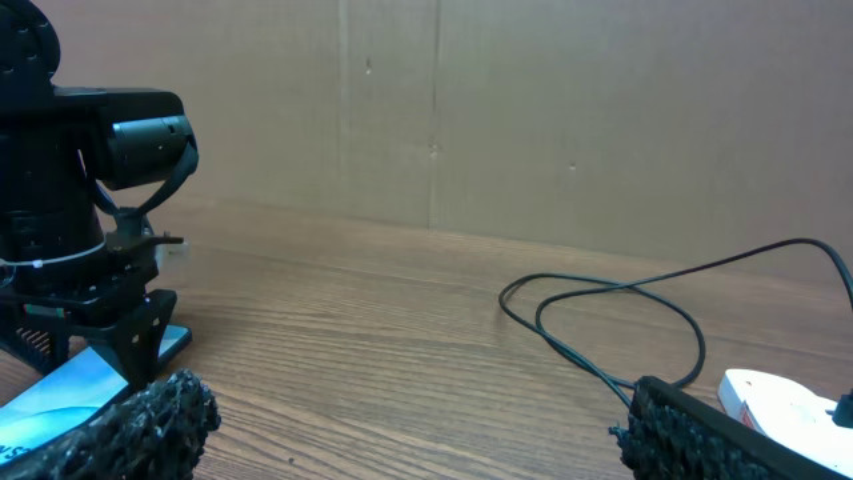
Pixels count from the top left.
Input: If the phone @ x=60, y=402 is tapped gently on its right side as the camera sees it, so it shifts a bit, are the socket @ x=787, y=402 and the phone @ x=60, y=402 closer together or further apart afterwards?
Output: further apart
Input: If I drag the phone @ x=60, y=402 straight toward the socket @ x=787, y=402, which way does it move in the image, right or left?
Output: right
